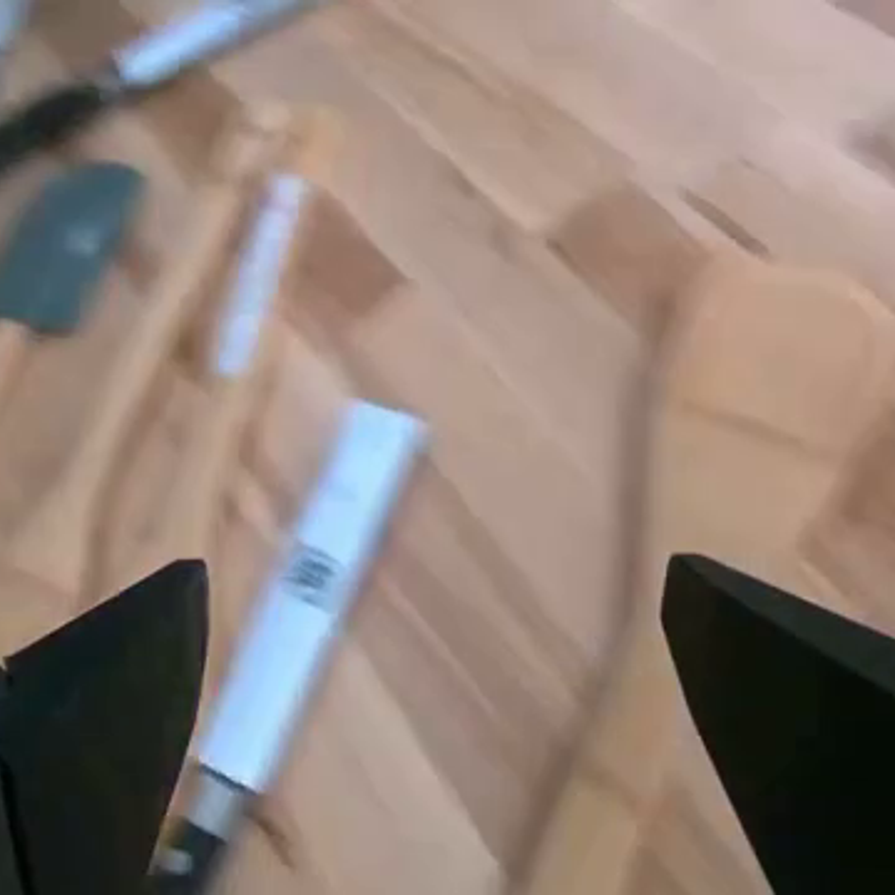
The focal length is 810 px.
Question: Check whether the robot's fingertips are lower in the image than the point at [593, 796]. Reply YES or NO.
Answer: NO.

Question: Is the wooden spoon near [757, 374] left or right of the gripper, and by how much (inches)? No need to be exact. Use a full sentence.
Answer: For the fingers to line up with the wooden spoon near [757, 374], the hand should shift 4 in right.

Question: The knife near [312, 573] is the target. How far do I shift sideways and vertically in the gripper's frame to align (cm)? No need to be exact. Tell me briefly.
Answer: Go 3 cm left and 7 cm down.

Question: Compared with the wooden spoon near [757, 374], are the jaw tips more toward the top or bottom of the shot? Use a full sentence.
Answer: The jaw tips are nearer the bottom of the shot than the wooden spoon near [757, 374].

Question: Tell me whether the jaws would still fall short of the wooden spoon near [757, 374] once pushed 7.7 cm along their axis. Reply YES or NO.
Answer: YES.

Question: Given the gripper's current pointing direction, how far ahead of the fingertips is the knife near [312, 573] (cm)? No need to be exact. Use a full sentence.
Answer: Projected onto the approach axis, the distance from the fingertips to the knife near [312, 573] comes to 13 cm.

